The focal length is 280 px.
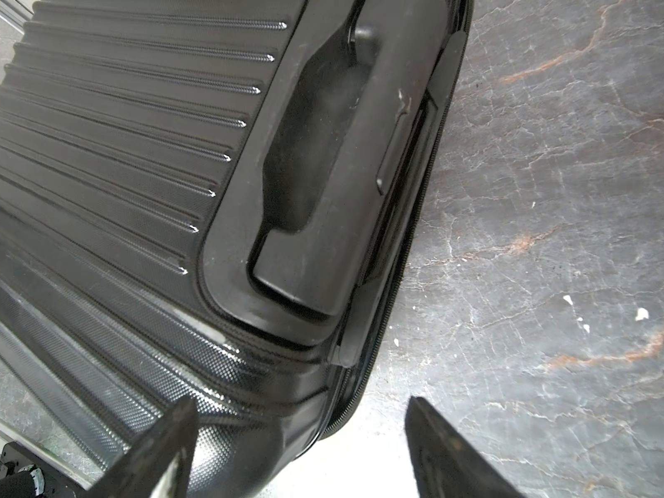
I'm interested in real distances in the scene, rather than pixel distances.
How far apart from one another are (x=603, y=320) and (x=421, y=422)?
27.1cm

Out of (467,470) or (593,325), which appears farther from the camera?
(593,325)

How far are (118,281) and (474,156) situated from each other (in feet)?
1.10

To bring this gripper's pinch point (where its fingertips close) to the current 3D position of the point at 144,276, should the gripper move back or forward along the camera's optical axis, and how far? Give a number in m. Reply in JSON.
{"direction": "forward", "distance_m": 0.035}

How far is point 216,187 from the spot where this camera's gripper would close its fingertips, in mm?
98

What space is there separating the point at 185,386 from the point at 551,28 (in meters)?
0.46

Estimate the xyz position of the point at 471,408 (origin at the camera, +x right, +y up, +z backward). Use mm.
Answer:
(128, -139, -273)

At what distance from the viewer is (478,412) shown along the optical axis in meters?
0.27

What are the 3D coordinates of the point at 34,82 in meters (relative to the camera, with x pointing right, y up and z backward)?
(-0.244, 0.127, -0.205)

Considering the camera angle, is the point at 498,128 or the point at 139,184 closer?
the point at 139,184

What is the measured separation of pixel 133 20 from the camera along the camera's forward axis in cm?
17.6

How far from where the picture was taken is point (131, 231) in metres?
0.14

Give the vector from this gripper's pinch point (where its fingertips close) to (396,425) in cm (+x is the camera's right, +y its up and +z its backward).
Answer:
(7.1, -11.3, -19.0)

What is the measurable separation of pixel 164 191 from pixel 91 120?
9.5cm

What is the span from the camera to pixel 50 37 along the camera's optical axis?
0.692ft

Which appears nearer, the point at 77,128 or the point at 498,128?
the point at 77,128

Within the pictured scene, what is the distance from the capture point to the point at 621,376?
0.25m

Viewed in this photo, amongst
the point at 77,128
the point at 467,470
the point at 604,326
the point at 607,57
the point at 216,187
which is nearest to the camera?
the point at 467,470

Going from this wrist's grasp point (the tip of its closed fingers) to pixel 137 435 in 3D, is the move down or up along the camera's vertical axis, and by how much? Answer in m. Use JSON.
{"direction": "down", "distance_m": 0.030}

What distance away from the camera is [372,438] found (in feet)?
0.95

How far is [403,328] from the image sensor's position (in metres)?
0.30

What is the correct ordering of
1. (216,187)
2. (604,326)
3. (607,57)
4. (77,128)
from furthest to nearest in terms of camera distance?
1. (607,57)
2. (604,326)
3. (77,128)
4. (216,187)

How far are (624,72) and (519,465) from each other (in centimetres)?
35.3

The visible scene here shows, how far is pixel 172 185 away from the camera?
0.450ft

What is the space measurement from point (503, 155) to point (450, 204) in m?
0.07

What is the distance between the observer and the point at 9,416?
438mm

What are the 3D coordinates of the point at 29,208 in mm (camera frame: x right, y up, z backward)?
(-204, 26, -169)
